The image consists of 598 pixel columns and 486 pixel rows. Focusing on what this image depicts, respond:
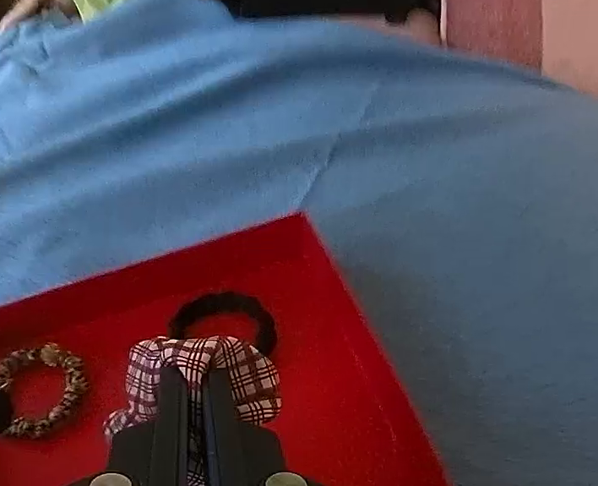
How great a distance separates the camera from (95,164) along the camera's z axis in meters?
0.38

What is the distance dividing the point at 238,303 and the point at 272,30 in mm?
307

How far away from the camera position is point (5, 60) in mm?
524

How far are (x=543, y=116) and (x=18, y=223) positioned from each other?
42.6 centimetres

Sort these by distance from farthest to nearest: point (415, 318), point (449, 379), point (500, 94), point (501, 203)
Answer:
point (500, 94), point (501, 203), point (415, 318), point (449, 379)

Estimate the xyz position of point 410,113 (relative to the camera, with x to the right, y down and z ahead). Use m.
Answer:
(0.091, -0.101, 0.401)

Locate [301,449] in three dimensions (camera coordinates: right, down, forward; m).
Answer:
(0.004, 0.095, 0.228)

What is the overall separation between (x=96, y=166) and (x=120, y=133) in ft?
0.13

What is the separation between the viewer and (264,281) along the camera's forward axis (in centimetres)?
29.6

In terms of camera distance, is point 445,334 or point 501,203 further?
point 501,203

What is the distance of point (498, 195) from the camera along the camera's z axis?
33.7 centimetres

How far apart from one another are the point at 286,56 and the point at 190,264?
0.23m

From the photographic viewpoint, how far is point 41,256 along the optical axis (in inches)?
12.39

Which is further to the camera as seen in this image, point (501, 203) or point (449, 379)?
point (501, 203)

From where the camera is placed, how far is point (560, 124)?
0.39 m

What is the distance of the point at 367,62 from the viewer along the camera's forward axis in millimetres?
440

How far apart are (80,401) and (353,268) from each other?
171 millimetres

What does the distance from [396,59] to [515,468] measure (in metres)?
0.35

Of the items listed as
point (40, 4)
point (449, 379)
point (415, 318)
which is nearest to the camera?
point (449, 379)

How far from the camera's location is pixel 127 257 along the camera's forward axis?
319 mm

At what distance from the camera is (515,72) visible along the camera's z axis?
44.0 centimetres

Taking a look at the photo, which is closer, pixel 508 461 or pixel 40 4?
pixel 508 461

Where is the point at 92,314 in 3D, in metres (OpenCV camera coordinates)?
(-0.117, 0.042, 0.278)
